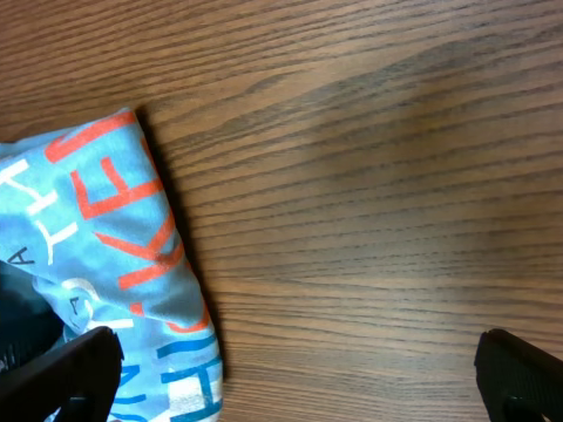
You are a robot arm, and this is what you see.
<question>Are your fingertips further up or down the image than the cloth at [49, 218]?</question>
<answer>down</answer>
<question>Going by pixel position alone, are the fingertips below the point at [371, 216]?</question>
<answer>yes</answer>
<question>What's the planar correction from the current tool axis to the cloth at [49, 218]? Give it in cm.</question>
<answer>14.8 cm left, 2.7 cm down</answer>
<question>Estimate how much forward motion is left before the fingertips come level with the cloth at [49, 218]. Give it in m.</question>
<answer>around 0.129 m</answer>
